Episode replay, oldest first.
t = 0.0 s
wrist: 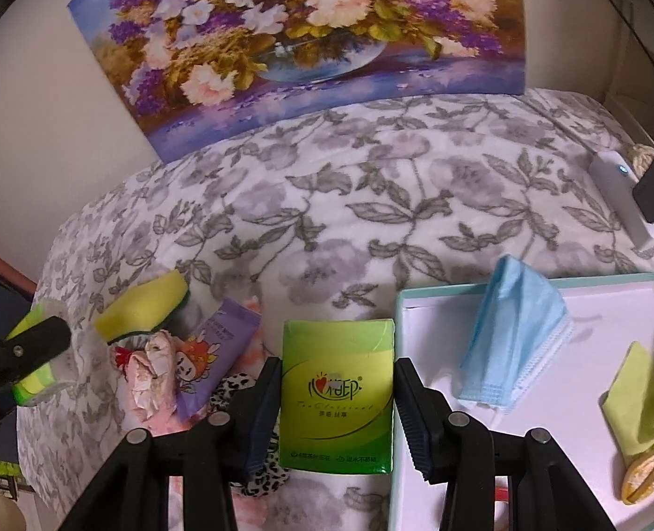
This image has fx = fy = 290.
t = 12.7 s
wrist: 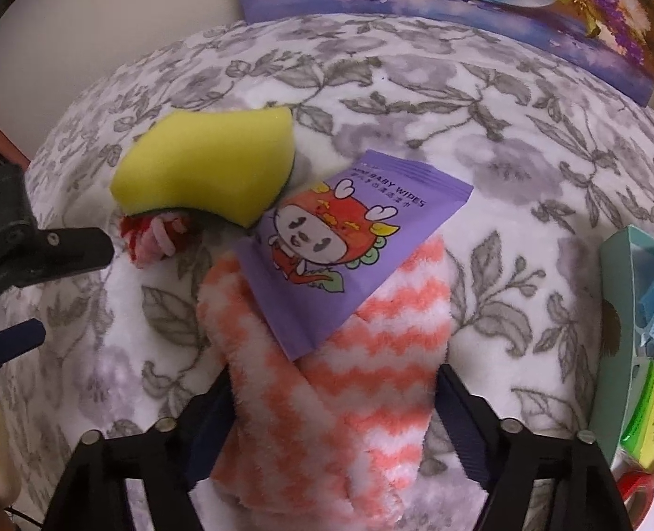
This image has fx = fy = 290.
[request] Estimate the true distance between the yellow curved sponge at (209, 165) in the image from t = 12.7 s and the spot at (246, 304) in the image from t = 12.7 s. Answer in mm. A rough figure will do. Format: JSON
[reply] {"estimate_mm": 71}
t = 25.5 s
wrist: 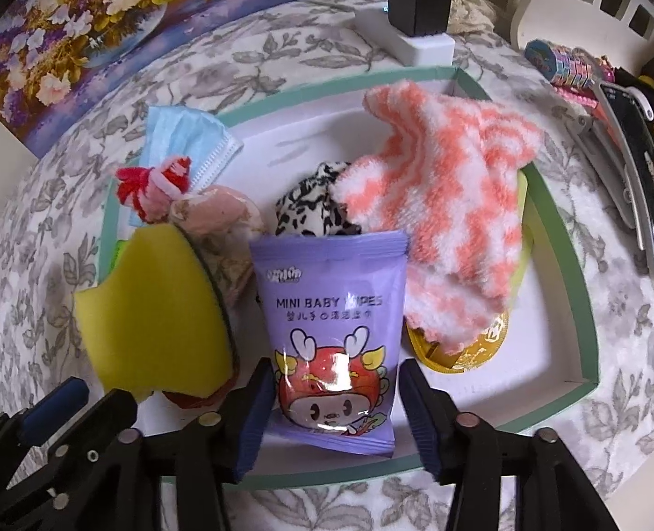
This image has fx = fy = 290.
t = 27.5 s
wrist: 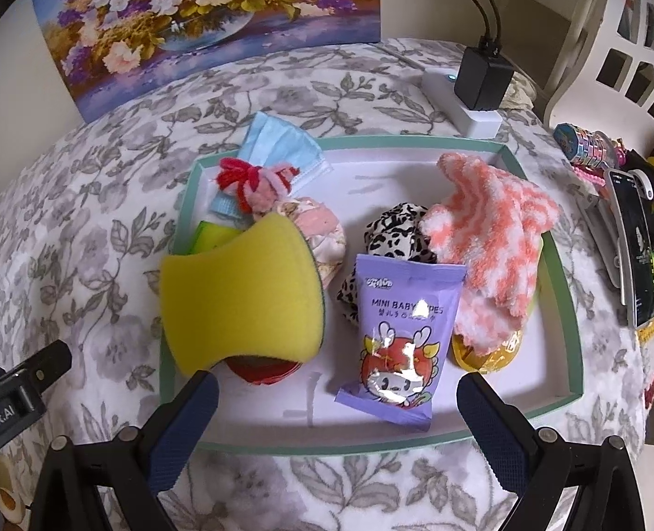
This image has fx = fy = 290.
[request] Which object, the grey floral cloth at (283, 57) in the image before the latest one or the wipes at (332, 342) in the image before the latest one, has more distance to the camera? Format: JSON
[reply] {"estimate": "grey floral cloth"}
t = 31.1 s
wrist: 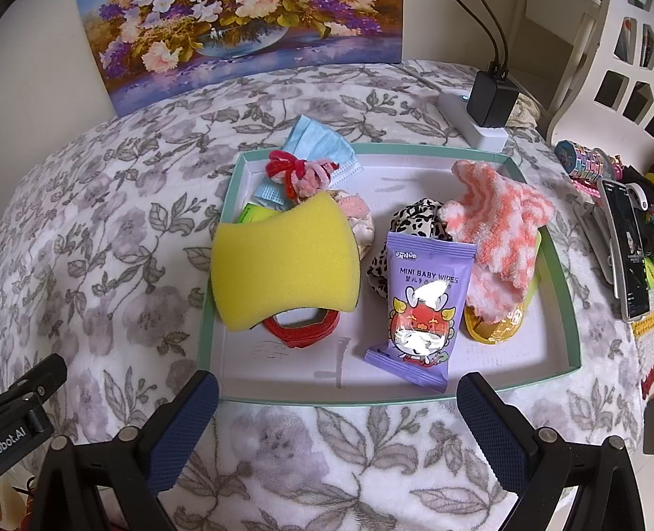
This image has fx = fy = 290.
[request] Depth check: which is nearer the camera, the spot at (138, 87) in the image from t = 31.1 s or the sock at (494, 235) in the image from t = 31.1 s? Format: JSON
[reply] {"estimate": "sock at (494, 235) in the image from t = 31.1 s"}
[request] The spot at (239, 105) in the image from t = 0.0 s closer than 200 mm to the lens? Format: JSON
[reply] {"estimate": false}
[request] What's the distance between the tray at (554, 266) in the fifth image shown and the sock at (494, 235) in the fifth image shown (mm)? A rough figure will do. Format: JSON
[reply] {"estimate_mm": 94}
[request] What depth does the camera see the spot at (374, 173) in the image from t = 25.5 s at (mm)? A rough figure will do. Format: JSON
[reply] {"estimate_mm": 121}
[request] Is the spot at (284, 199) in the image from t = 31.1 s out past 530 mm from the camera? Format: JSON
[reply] {"estimate": false}
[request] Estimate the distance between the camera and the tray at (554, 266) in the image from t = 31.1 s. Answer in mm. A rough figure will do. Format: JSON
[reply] {"estimate_mm": 195}
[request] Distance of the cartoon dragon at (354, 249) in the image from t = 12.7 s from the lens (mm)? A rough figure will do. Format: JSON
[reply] {"estimate_mm": 99}
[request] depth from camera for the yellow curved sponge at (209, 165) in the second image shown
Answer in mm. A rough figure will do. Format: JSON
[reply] {"estimate_mm": 125}
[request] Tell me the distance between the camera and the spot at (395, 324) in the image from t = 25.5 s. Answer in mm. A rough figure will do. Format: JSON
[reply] {"estimate_mm": 110}
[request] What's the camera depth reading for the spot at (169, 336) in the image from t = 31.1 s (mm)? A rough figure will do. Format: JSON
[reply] {"estimate_mm": 215}
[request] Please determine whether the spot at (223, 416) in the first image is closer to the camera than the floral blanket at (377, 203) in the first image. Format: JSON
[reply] {"estimate": true}
